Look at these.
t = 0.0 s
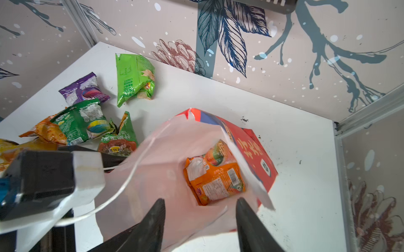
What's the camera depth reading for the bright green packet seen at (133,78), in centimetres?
It's 50.0 centimetres away.
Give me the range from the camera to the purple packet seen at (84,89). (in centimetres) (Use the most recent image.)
About 49.5 centimetres from the camera.
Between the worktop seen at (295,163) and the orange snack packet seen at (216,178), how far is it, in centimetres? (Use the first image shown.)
About 29.9 centimetres apart.
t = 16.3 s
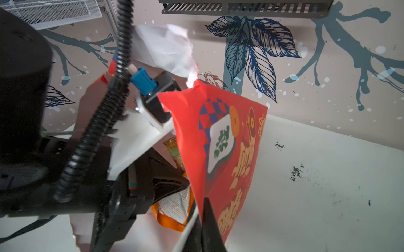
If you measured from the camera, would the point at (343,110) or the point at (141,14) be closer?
The point at (343,110), I think.
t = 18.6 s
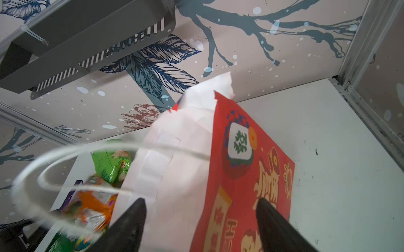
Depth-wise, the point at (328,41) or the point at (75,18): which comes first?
Should be the point at (75,18).
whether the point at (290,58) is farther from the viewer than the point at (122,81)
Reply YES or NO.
NO
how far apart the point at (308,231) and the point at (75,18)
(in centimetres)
It's about 63.8 centimetres.
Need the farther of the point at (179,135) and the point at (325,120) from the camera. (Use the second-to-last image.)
The point at (325,120), it's more distant.
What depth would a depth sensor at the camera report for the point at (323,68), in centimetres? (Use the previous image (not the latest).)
I'd estimate 42.8 centimetres.
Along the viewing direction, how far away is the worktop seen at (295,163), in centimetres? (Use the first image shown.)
Somewhere near 47.2 centimetres.
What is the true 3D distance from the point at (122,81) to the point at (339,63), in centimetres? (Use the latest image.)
Looks like 69.6 centimetres.
